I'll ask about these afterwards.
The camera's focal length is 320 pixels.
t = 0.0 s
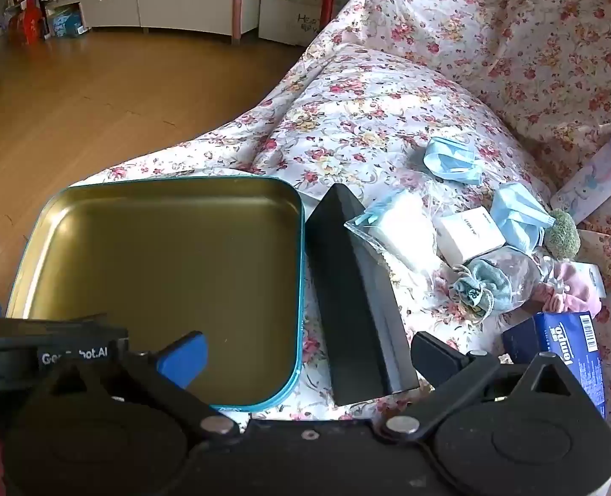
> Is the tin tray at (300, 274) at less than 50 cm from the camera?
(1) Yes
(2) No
1
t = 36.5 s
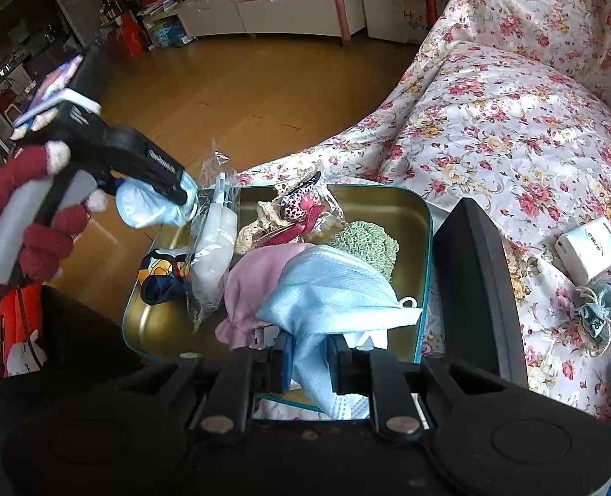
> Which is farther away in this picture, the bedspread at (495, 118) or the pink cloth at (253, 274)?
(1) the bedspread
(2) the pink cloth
1
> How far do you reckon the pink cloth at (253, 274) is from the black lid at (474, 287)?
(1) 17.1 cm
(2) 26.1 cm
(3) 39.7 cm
1
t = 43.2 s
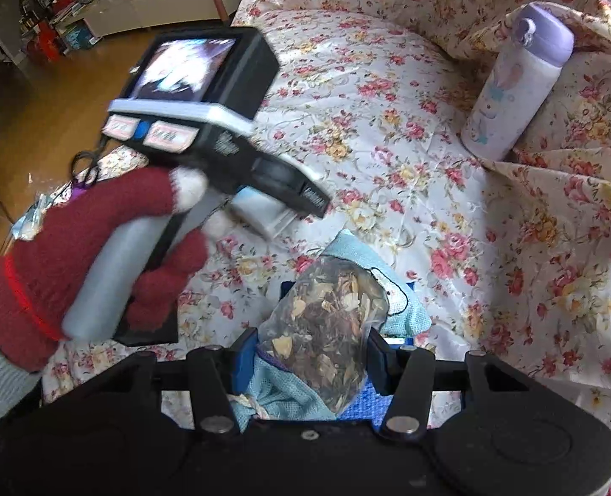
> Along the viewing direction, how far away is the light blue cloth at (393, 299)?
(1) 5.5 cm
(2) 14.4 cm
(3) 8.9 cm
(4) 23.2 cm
2
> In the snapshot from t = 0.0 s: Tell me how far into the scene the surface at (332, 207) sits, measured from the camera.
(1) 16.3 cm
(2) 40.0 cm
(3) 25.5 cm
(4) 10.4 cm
3
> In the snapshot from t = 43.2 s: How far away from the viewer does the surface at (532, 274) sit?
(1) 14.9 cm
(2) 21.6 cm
2
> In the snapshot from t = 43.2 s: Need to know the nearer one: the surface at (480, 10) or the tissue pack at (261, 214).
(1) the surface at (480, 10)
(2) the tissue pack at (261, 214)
2
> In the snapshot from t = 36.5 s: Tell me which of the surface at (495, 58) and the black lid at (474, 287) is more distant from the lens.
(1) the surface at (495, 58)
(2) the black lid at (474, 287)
1
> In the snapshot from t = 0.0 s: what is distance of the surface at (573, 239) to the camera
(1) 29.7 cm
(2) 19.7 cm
1
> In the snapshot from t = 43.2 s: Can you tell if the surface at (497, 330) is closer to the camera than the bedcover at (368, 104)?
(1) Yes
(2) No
1
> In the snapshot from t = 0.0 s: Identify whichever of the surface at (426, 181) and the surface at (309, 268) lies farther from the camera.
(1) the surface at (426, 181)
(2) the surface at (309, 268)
1
